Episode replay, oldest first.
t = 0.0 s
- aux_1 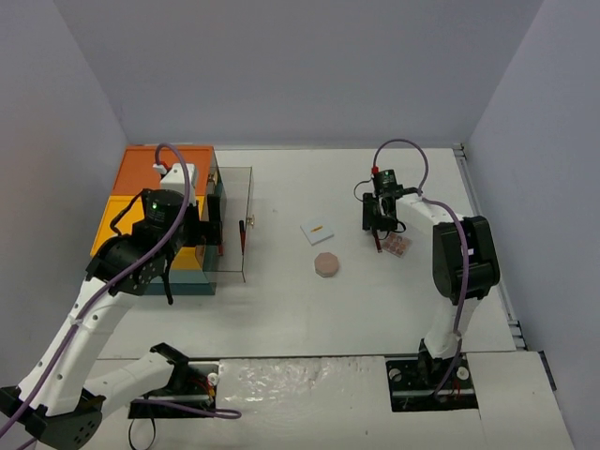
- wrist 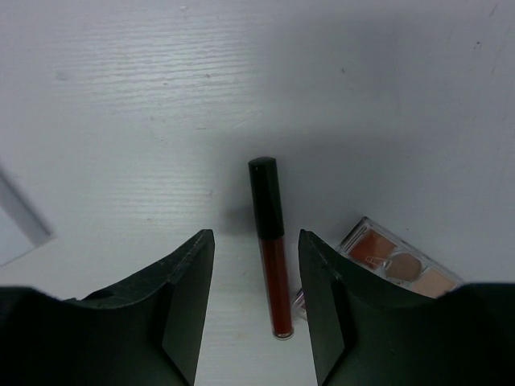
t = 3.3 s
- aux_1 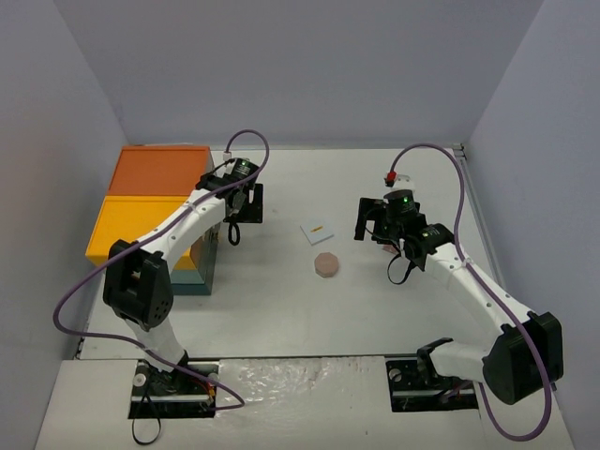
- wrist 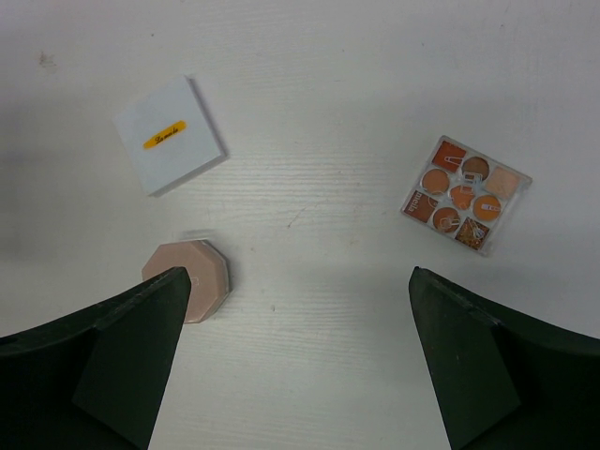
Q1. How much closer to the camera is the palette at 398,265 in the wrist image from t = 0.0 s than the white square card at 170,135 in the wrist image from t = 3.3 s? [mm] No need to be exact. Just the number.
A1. 138

